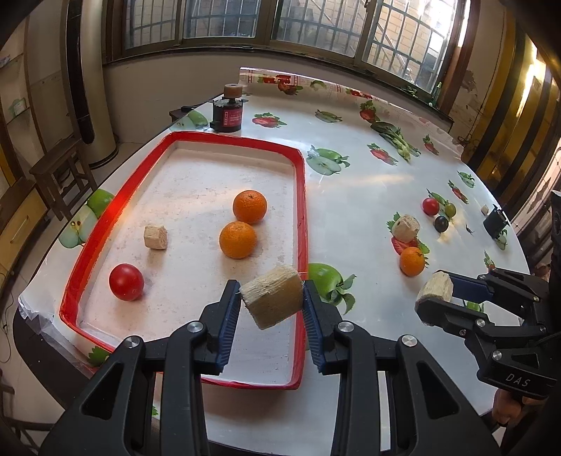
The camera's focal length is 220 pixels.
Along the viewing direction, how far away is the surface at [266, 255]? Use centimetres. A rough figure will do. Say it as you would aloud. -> twenty-one centimetres
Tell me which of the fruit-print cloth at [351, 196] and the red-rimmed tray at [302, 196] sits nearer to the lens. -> the red-rimmed tray
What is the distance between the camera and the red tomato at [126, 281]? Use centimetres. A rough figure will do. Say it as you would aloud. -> fourteen centimetres
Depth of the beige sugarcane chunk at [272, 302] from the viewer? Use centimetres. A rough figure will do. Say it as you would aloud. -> ten centimetres
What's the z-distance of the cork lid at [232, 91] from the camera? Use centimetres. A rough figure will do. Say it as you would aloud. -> thirty-two centimetres
